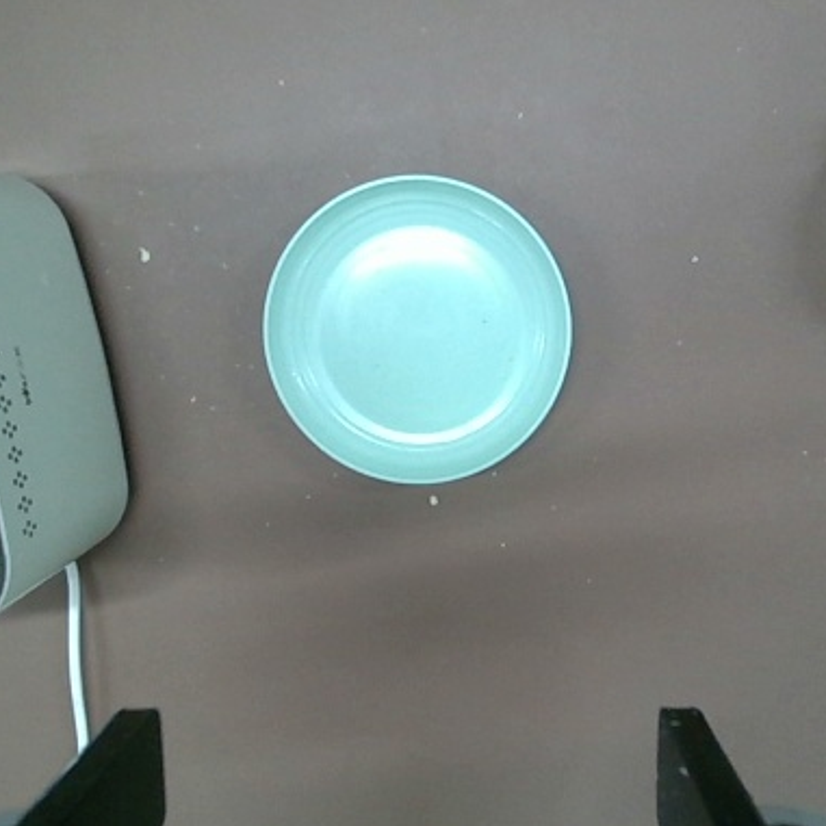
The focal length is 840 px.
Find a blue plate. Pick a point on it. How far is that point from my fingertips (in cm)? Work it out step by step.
Where the fingertips would meet: at (414, 725), depth ≈ 16.4 cm
Blue plate: at (419, 306), depth ≈ 55.7 cm
Forward = object depth − fingertip depth = 55.7 − 16.4 = 39.3 cm
Right of the fingertips ≈ -2.2 cm
Down from the fingertips ≈ -12.9 cm
Total distance = √(forward² + right² + down²) = √(39.3² + (-2.2)² + (-12.9)²) = 41.4 cm
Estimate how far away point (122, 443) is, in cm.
57.5
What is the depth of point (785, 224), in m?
0.556
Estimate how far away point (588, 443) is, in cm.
57.8
